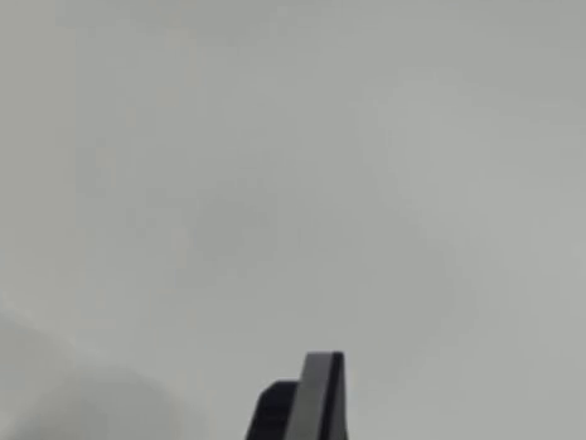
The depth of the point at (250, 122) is 48.7 cm.
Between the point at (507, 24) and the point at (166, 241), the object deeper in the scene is the point at (166, 241).
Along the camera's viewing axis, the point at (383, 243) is 47.2 cm out.
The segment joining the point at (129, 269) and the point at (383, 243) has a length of 15.5 cm.
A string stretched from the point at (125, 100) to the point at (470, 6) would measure 20.0 cm.
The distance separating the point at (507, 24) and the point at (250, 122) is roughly 14.9 cm.
